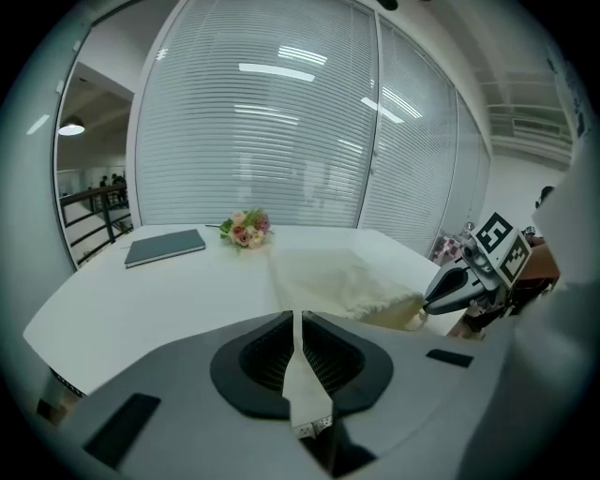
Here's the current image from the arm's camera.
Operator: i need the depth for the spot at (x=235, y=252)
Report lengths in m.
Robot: 0.355 m.
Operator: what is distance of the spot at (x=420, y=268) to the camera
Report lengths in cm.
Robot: 38.5 cm.
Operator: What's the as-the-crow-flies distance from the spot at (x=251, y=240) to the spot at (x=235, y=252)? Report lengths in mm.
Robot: 53 mm.
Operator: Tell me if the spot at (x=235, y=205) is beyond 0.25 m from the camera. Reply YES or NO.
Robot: YES.
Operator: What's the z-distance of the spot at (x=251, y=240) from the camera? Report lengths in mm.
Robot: 367 mm.
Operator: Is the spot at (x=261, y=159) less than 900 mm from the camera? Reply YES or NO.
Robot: YES.
